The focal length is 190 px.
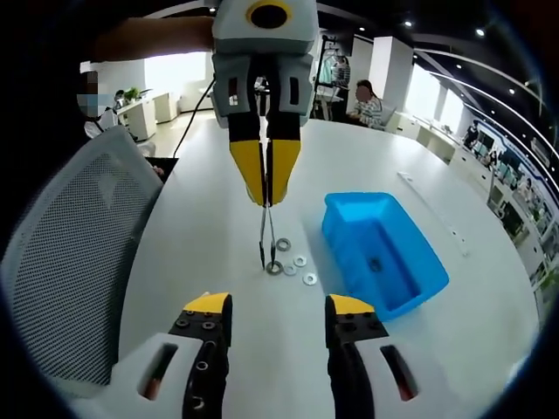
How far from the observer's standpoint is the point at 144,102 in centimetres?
206.3

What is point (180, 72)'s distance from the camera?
9.222ft

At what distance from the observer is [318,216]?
277mm

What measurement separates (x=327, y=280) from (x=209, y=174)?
28.7 centimetres

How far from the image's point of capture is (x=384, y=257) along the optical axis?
8.87 inches

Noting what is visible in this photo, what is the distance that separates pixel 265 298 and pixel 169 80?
4.829 meters

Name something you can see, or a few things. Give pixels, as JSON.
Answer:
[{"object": "tweezers", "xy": [261, 250]}]

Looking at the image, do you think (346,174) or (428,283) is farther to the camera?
(346,174)

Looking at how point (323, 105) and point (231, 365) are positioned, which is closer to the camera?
point (231, 365)

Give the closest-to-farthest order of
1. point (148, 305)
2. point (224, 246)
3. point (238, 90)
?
1. point (238, 90)
2. point (148, 305)
3. point (224, 246)

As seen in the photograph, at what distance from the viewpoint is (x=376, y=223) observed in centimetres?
26.9

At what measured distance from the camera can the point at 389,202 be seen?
0.252 meters

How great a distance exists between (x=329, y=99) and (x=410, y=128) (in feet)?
5.482

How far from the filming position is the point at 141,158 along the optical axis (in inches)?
10.13

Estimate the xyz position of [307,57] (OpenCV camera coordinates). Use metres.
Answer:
(0.022, -0.128, 0.110)

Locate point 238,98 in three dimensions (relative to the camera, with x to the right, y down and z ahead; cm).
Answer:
(-3.1, -8.3, 11.1)

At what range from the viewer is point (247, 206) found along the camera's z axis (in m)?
0.281

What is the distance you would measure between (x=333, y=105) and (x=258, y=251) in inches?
98.34
